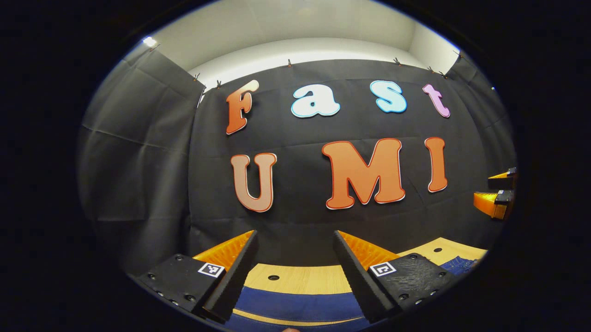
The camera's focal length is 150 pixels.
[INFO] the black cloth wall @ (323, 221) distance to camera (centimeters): 59.8
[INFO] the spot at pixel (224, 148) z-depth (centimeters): 78.5
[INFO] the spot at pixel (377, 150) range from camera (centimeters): 54.8
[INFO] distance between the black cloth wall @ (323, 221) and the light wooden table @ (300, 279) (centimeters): 36.3
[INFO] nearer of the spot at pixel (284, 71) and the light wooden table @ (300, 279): light wooden table @ (300, 279)
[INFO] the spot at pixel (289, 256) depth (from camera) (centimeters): 63.9
